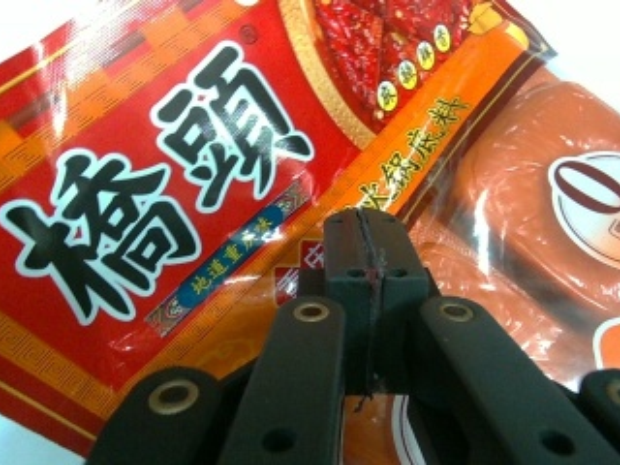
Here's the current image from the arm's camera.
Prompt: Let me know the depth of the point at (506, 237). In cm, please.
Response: 11 cm

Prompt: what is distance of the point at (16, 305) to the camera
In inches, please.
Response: 4 in

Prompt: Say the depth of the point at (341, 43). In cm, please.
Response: 13 cm

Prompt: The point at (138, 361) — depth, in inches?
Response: 4 in

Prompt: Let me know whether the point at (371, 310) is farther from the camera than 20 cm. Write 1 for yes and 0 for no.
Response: 0

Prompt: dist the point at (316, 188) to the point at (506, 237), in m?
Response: 0.05 m

